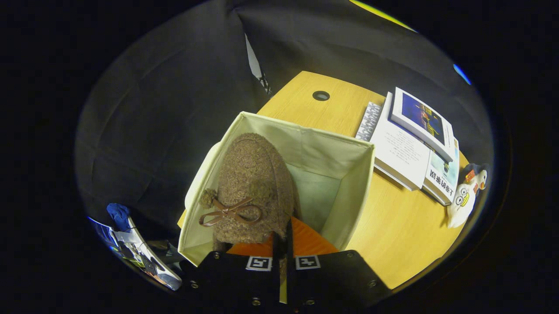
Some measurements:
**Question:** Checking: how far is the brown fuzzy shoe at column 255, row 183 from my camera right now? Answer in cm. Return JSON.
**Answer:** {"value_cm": 11.6}

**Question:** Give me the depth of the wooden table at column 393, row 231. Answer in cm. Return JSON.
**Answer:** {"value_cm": 23.2}

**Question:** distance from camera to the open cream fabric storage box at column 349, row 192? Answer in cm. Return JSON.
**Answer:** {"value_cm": 19.5}

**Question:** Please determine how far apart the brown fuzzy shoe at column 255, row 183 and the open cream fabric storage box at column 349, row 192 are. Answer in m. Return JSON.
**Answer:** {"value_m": 0.148}

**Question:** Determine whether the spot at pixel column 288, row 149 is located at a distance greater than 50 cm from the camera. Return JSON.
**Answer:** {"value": false}

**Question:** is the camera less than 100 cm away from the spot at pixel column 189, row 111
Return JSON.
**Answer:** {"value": true}

